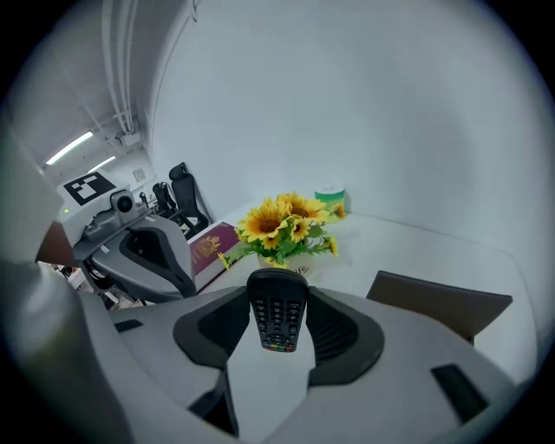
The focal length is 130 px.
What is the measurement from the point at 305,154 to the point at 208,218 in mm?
1475

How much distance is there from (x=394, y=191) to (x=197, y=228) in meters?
1.586

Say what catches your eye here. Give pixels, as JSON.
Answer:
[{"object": "container", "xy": [437, 303]}]

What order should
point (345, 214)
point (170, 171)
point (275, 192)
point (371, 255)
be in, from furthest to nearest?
point (170, 171), point (275, 192), point (345, 214), point (371, 255)

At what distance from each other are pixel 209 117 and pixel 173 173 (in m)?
1.096

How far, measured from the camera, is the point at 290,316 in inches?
4.00

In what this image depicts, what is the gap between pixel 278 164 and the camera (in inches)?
19.92

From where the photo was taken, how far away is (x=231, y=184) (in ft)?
2.660

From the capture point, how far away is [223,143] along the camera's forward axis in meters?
0.641

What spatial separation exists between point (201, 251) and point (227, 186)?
2.056 feet

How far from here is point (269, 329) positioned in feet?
0.341

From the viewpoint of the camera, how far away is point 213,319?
0.205 feet

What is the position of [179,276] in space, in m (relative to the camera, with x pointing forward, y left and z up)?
(0.084, 0.076, -0.041)

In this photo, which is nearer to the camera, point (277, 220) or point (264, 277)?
point (264, 277)

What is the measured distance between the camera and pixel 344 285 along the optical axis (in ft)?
0.765

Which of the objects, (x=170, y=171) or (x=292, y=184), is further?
(x=170, y=171)

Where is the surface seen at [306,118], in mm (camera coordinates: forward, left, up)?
(340, -89, 329)

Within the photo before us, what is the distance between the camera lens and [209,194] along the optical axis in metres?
1.164
